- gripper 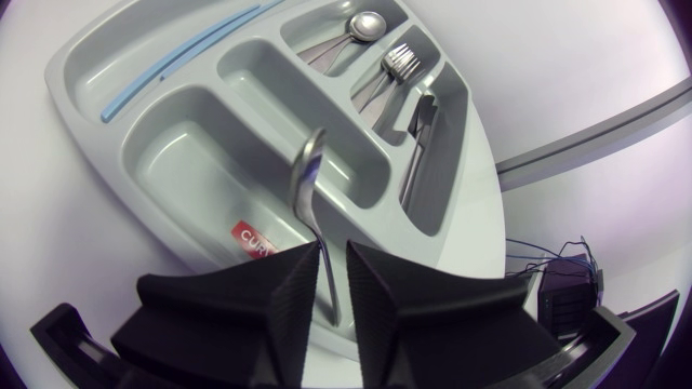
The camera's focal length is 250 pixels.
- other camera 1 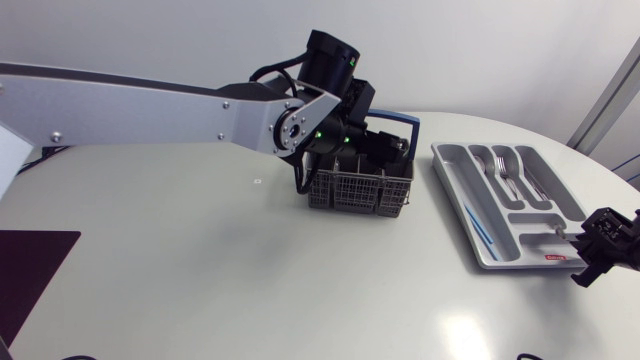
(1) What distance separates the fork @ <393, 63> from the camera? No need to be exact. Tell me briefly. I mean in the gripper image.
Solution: About 27 centimetres.
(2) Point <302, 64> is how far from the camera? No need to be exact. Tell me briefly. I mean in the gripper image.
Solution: Depth: 14 centimetres.
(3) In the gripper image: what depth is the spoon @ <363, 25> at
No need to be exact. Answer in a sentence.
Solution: I'd estimate 25 centimetres.
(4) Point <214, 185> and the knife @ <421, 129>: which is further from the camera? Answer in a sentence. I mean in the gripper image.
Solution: The knife @ <421, 129> lies farther out.
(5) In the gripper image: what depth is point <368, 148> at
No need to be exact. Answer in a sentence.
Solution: The depth is 16 centimetres.
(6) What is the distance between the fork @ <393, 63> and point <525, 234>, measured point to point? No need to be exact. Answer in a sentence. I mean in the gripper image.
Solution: My estimate is 96 centimetres.
